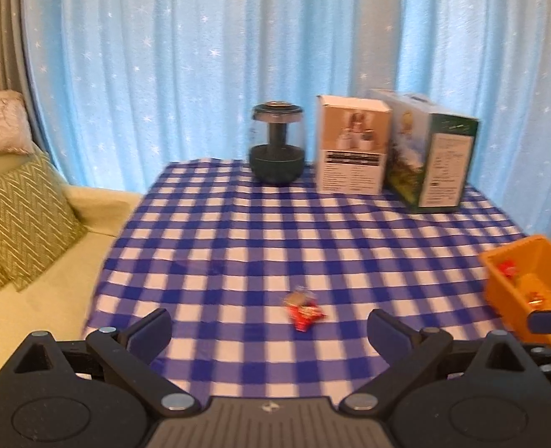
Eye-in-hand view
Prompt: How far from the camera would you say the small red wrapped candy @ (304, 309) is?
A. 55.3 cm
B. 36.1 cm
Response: B. 36.1 cm

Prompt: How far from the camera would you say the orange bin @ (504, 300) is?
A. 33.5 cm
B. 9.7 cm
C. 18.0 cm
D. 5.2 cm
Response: A. 33.5 cm

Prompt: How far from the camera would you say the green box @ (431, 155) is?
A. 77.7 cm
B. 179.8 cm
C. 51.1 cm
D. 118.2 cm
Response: C. 51.1 cm

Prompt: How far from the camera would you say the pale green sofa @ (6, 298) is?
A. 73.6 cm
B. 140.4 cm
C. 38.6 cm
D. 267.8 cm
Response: A. 73.6 cm

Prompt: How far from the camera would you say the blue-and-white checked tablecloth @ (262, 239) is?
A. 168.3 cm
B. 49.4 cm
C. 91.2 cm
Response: B. 49.4 cm

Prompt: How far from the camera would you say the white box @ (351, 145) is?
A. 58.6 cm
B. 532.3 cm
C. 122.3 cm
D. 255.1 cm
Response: A. 58.6 cm

